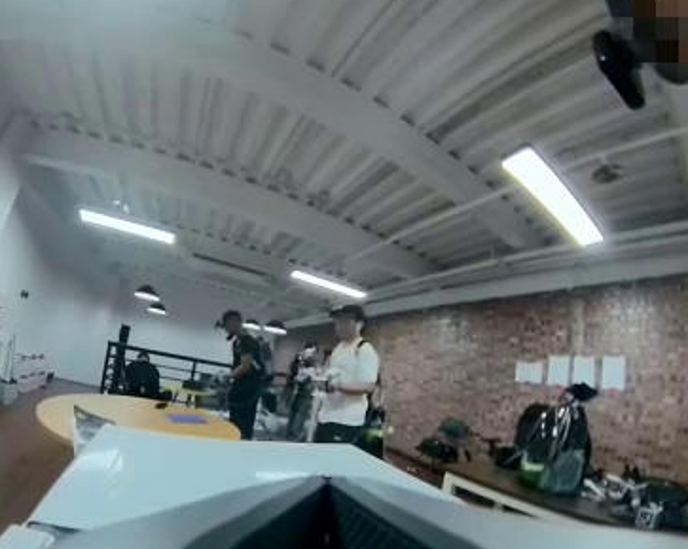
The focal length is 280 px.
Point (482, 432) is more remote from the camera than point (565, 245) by 38cm.
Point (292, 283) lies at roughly 479cm from the camera.
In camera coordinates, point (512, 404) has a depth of 258cm.
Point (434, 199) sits 280cm from the camera.
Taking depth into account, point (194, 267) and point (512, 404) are 487cm apart.
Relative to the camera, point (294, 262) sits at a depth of 481cm.
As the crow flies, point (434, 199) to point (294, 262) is 269cm.
